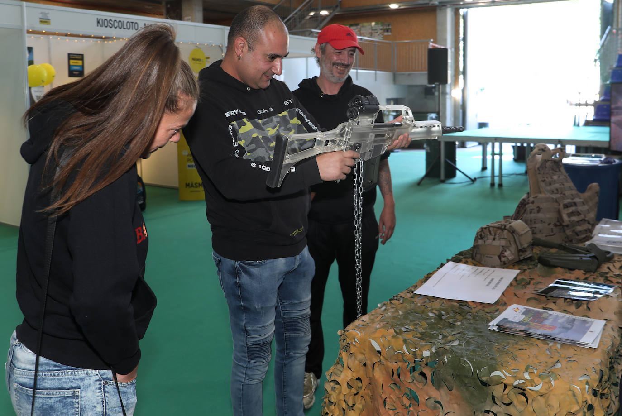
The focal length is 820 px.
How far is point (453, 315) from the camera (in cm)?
255.7
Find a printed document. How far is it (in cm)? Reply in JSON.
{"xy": [467, 282], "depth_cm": 281.5}
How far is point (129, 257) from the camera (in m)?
1.905
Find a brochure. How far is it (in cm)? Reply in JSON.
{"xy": [550, 326], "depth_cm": 245.3}
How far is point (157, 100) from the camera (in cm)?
192.8
